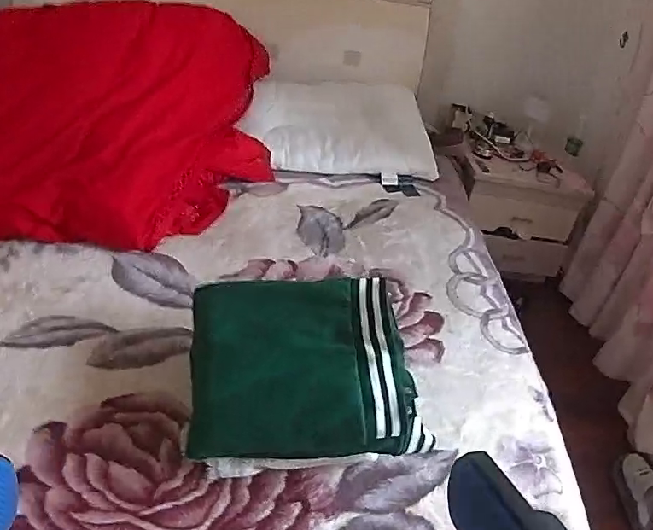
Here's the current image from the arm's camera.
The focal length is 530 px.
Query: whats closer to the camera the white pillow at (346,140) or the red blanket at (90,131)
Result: the red blanket
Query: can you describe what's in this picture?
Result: a bedroom with a bed covered in a floral blanket, with folded green fabric, a bunched-up red cloth and a white pillow on it, and a cluttered nightstand beside it.
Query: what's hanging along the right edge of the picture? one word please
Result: curtain
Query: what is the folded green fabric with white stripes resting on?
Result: it's lying on top of the bed's floral cover.
